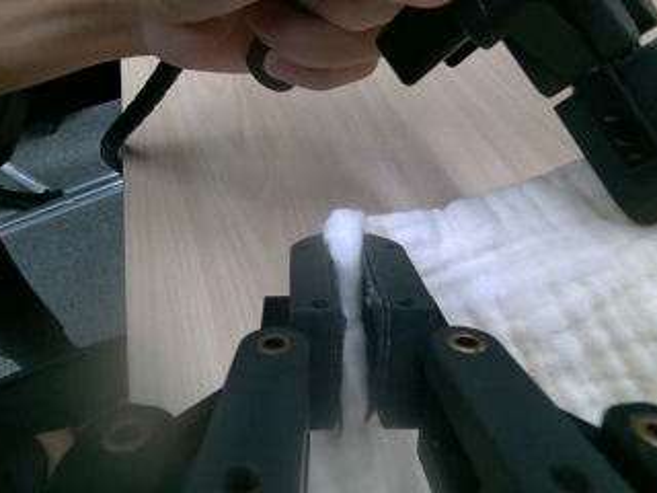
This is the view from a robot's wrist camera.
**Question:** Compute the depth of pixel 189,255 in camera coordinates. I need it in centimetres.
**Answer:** Somewhere near 21 cm.

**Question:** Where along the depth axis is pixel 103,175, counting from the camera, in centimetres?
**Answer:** I'd estimate 131 cm.

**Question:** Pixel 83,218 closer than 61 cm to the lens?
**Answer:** nope

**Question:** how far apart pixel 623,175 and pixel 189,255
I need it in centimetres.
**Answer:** Roughly 18 cm.

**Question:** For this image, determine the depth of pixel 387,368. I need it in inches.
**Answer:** Looks like 3 in.

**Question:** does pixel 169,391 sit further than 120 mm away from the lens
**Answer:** yep

